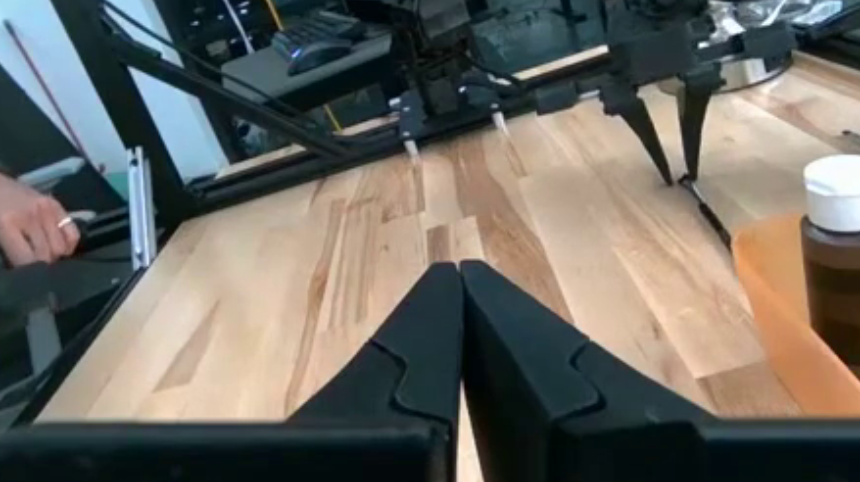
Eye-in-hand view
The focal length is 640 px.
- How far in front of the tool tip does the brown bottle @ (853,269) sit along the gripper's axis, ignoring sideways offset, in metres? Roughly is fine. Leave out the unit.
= 0.12
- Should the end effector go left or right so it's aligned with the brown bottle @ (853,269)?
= right
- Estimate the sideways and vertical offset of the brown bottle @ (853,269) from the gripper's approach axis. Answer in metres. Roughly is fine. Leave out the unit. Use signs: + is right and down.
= [0.16, 0.07]
